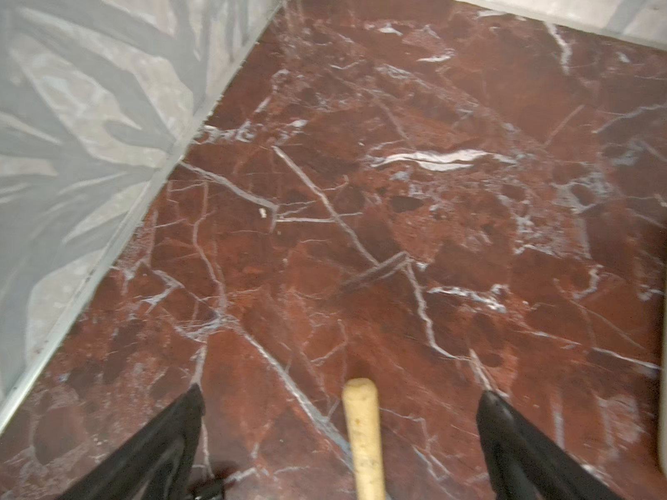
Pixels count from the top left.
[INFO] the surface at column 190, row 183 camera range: 25.6 cm
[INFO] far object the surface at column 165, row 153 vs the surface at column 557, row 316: The surface at column 165, row 153
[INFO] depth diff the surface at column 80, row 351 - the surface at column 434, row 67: -5.7 cm
